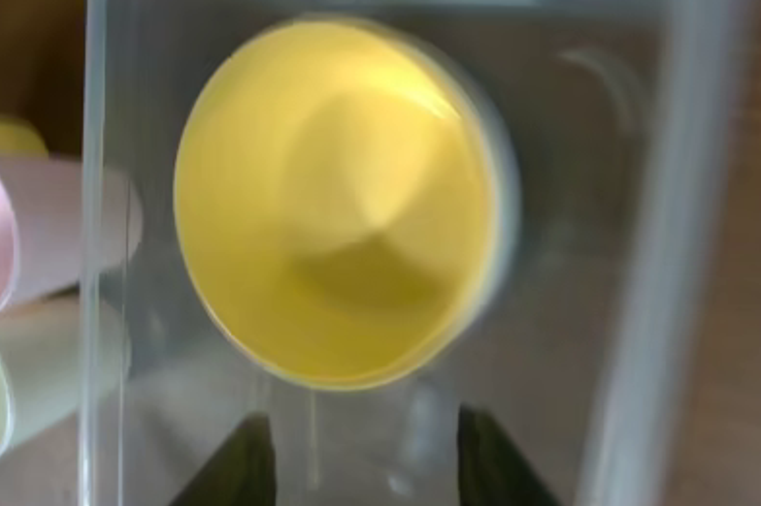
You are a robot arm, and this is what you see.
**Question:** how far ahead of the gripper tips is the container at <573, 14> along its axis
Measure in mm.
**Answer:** 166

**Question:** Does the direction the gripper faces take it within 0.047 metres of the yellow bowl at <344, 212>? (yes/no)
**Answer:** yes

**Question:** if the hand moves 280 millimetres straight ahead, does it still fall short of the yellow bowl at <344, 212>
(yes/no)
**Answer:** no

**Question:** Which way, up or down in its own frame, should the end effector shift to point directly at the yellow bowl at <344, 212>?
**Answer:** down

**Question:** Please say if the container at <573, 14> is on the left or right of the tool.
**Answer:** right

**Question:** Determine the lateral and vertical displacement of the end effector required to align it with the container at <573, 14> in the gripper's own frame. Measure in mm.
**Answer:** 80 right, 43 up

